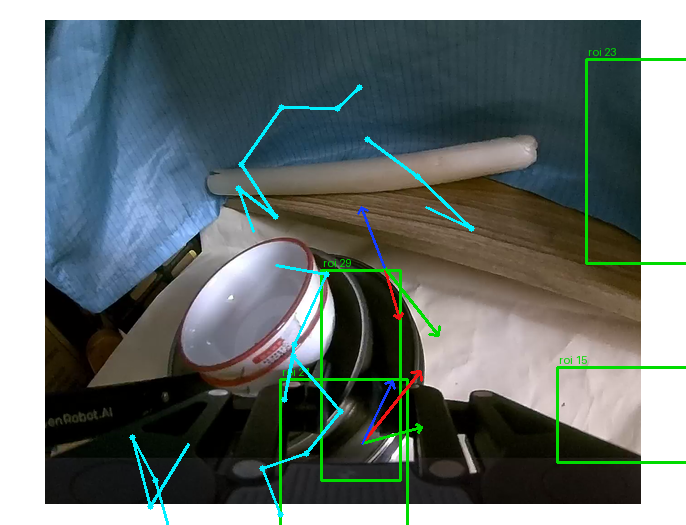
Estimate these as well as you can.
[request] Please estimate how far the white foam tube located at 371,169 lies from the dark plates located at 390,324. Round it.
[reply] ~10 cm
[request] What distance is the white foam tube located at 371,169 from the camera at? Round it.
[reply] ~19 cm
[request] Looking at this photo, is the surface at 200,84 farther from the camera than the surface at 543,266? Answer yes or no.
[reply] yes
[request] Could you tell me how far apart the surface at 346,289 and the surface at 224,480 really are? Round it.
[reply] ~9 cm
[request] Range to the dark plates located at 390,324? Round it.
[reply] ~13 cm
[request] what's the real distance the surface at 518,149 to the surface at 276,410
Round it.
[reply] ~17 cm
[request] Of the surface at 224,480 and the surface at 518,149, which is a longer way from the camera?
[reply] the surface at 518,149
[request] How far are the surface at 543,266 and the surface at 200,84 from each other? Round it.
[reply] ~24 cm
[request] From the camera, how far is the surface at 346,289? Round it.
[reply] ~14 cm
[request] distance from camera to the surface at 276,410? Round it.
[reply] ~7 cm
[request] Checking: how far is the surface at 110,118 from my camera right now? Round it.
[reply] ~17 cm
